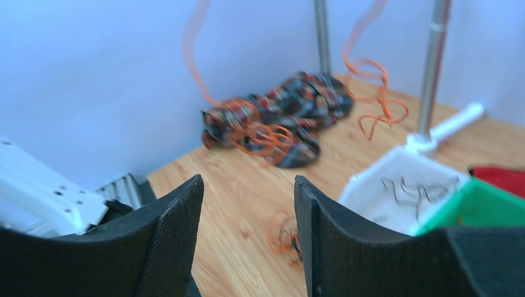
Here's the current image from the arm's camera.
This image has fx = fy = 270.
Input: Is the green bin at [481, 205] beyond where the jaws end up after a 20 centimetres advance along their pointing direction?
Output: Nope
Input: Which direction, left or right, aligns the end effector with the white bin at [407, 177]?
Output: Right
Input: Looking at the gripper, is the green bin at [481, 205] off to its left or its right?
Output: Right
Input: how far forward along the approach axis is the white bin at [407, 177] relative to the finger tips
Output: 19.0 centimetres
